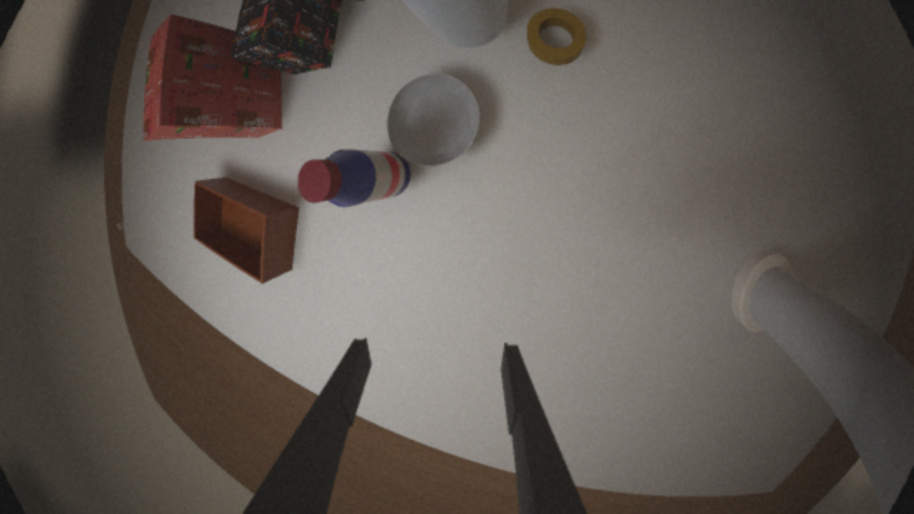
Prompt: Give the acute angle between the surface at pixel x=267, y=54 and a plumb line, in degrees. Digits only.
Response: 0

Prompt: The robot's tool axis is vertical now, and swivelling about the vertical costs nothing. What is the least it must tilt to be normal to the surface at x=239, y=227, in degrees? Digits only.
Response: 0

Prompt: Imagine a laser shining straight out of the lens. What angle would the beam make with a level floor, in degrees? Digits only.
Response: 69

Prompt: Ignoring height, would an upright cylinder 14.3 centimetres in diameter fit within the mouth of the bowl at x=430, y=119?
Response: no

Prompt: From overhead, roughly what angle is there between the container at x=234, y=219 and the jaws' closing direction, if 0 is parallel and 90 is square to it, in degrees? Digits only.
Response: 16

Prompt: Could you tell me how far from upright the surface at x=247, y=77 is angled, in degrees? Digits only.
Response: 0

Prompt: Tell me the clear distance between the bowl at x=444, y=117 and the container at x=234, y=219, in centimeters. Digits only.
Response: 15.3

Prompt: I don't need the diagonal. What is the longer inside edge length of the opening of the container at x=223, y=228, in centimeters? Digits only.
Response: 15.8

